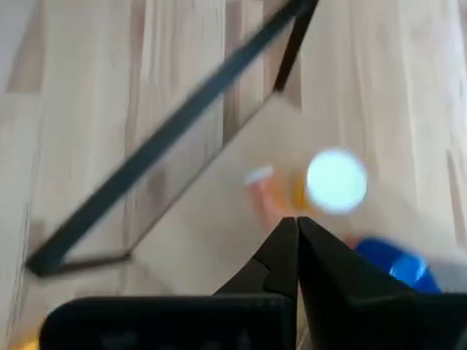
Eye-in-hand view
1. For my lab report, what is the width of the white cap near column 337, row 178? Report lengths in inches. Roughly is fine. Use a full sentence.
The white cap near column 337, row 178 is roughly 2 in across.
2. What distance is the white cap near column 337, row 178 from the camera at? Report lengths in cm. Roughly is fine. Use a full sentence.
The distance between the lens and the white cap near column 337, row 178 is 23 cm.
